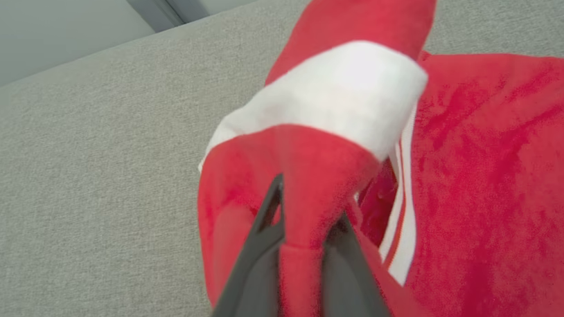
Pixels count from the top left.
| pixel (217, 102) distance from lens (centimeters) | 25.3 |
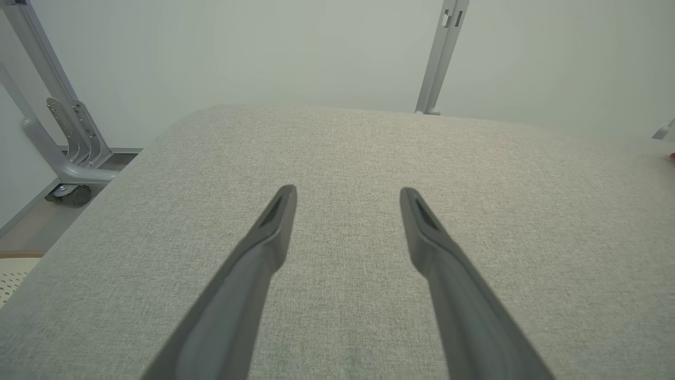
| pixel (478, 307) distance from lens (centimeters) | 6.0 |
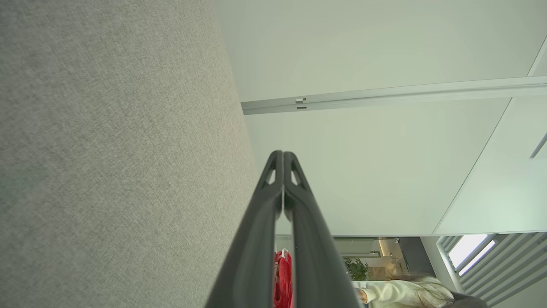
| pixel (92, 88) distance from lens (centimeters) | 12.2 |
